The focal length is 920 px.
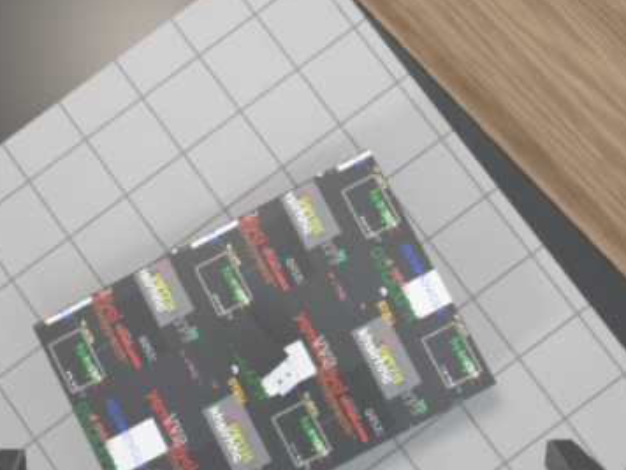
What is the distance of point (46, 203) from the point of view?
479 millimetres

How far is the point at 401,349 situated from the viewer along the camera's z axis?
1.476 feet

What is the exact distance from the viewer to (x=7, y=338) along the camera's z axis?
47.3 cm

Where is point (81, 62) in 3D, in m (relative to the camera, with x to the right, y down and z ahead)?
(-0.125, -0.093, 0.487)

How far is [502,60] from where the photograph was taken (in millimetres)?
1414

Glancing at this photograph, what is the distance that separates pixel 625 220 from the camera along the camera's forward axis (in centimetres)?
139.9

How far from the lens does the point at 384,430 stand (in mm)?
447

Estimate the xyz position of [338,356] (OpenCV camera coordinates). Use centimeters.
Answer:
(1.2, 5.9, 44.9)

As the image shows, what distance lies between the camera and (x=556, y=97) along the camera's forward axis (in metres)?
1.41

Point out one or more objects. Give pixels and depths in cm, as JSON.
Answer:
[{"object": "book", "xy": [204, 400], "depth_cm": 44.6}, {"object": "plug", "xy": [261, 351], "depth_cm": 44.0}]

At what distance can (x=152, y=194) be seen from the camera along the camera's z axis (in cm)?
48.1
